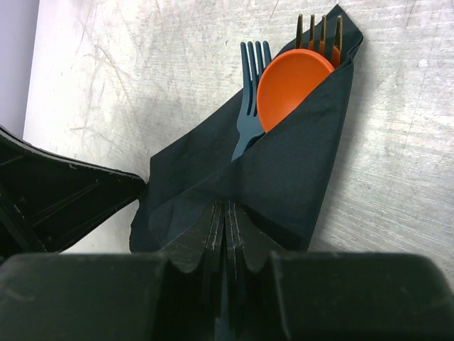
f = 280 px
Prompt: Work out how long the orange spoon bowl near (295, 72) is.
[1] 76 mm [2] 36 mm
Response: [2]

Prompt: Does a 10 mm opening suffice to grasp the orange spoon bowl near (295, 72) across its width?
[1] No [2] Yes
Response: [1]

